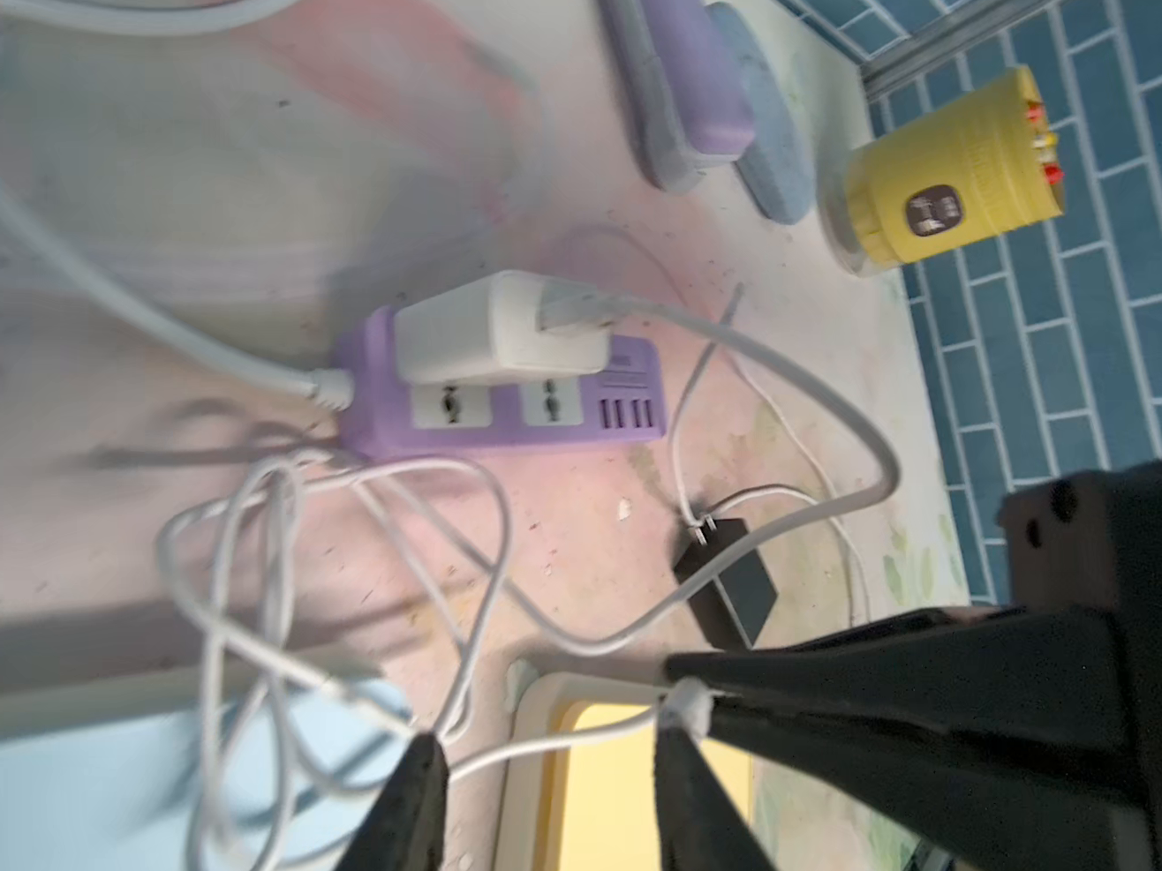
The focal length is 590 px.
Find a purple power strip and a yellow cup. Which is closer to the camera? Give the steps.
Purple power strip: at (600, 408), depth ≈ 26.4 cm
Yellow cup: at (960, 176), depth ≈ 45.9 cm
Depths: 26.4 < 45.9
Closer to the camera: purple power strip
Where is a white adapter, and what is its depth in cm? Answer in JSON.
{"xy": [471, 338], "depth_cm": 16.8}
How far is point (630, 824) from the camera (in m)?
0.23
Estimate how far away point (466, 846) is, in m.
0.23
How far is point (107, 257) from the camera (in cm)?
17.8
